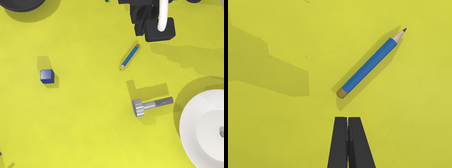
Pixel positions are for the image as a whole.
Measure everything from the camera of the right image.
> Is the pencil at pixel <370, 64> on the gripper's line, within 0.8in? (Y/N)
N.
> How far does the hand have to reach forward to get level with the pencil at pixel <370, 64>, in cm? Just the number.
4.2
